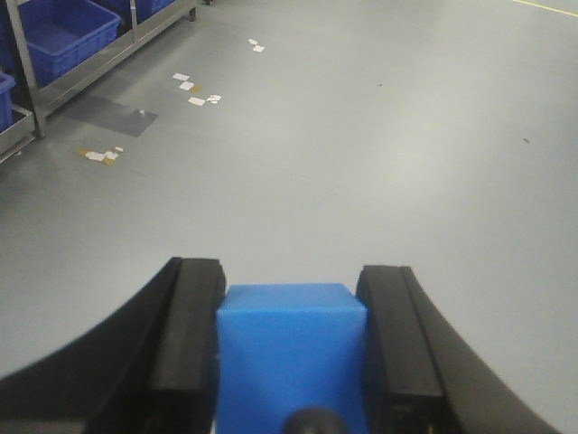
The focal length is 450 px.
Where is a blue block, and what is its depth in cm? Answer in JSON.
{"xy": [291, 363], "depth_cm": 11.1}
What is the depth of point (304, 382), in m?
0.111
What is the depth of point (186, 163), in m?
1.623
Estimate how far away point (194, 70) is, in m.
2.100
